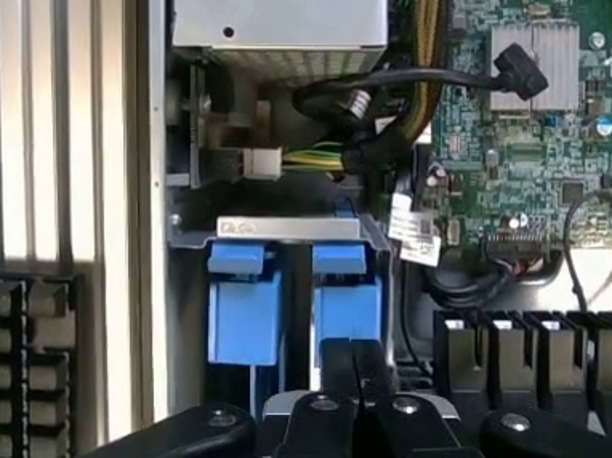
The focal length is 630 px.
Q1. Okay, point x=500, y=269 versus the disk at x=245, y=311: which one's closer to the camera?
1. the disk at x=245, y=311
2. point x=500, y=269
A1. 1.

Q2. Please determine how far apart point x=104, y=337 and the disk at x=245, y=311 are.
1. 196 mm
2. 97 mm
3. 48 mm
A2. 1.

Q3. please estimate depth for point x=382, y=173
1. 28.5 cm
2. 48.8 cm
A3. 1.

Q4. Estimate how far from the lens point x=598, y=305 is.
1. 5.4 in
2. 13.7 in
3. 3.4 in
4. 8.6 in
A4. 2.

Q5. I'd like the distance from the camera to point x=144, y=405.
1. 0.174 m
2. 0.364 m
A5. 2.

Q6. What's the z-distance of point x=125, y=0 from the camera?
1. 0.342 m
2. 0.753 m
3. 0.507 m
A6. 1.

